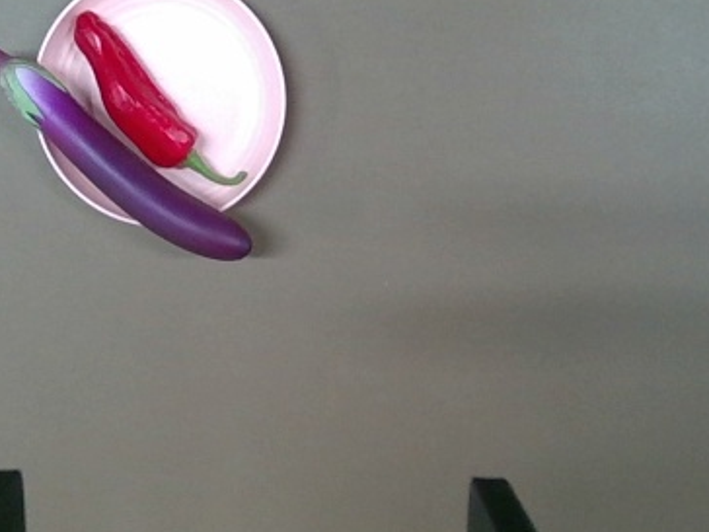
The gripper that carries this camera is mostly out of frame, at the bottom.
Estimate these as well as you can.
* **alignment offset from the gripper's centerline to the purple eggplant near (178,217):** 77 mm left, 41 mm up.
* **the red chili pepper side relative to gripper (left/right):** Left.
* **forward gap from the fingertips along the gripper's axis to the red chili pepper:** 417 mm.
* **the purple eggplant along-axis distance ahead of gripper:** 402 mm.
